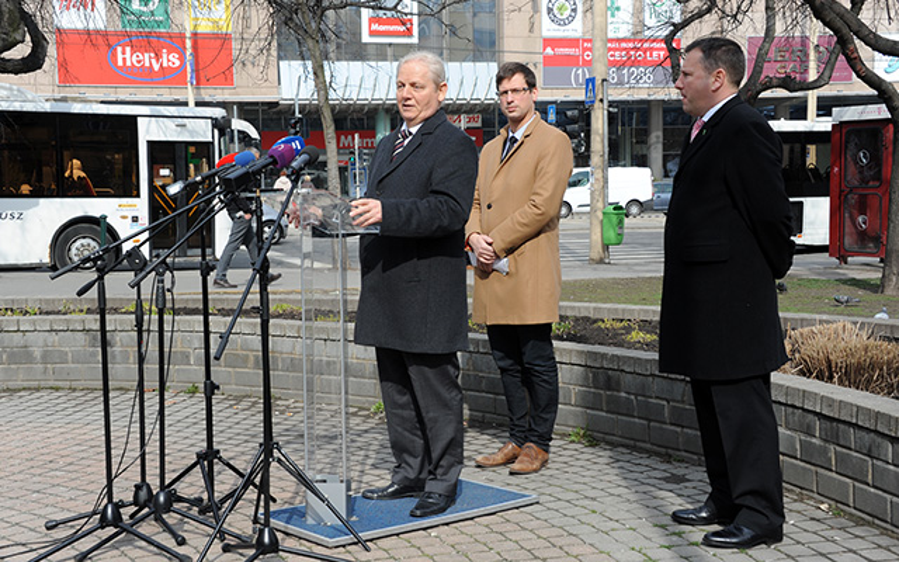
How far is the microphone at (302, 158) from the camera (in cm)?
446.5
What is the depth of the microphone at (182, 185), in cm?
446.1
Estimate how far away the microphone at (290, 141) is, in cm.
453.9
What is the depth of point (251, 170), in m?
4.398
